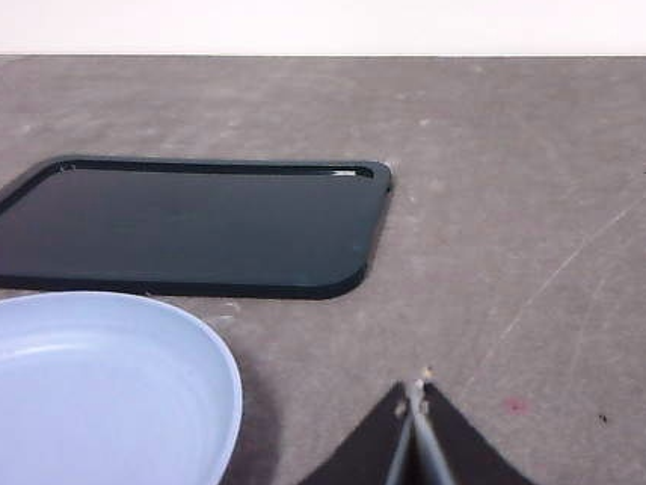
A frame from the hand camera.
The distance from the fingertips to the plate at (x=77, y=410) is 240 millimetres.
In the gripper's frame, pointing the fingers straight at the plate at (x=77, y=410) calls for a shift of 151 millimetres left and 98 millimetres down.
